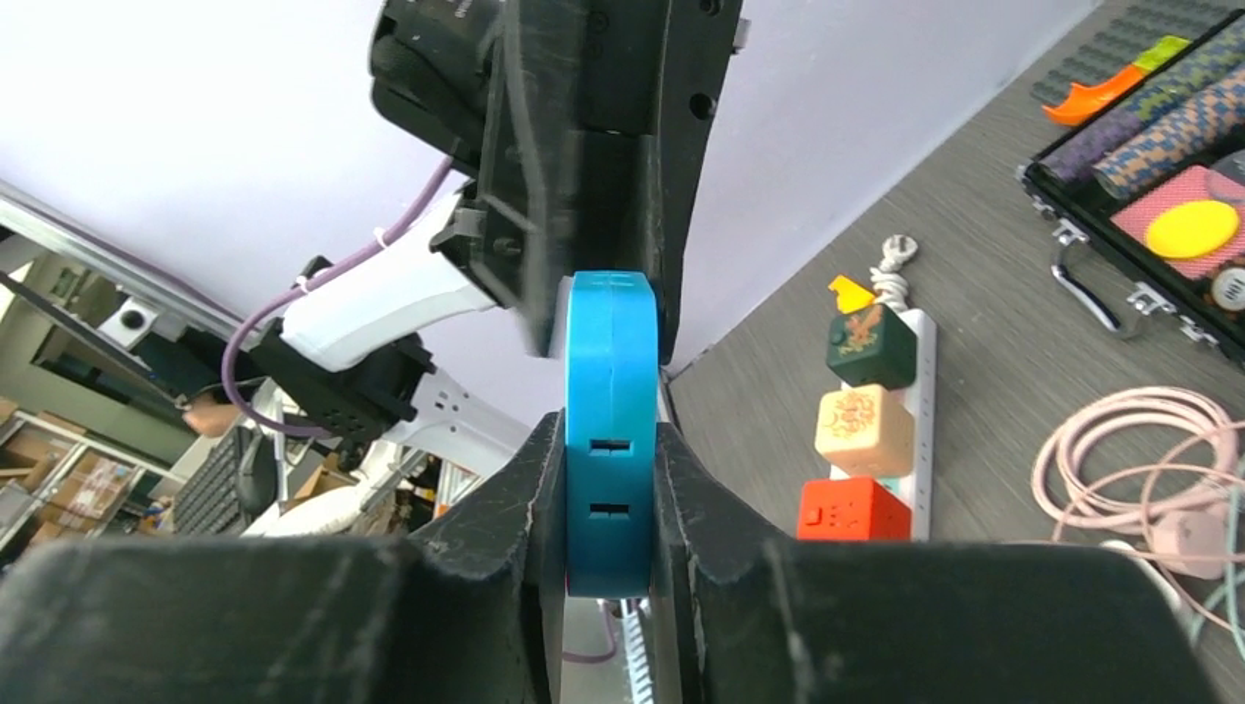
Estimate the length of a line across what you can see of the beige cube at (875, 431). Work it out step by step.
Physical size ≈ 7.7 cm
Edge pixels: (817, 431), (913, 431)
Apparent size = 913 − 817 = 96 px
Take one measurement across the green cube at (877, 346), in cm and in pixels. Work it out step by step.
Physical size ≈ 7.6 cm
Edge pixels: (828, 342), (917, 350)
Apparent size = √((917 − 828)² + (350 − 342)²) = 89 px
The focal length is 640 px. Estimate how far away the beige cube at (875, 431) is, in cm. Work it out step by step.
Depth = focal length × physical size / apparent size = 640 × 7.7 / 96 = 51.3 cm
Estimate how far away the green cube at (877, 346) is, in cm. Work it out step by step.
Depth = focal length × physical size / apparent size = 640 × 7.6 / 89 = 54.7 cm
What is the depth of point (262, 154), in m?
0.687
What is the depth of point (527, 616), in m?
0.072
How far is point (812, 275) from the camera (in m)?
0.780
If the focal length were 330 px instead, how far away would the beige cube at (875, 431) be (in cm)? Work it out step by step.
Depth = focal length × physical size / apparent size = 330 × 7.7 / 96 = 26.5 cm
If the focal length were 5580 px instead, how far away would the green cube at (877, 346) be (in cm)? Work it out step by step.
Depth = focal length × physical size / apparent size = 5580 × 7.6 / 89 = 476.5 cm
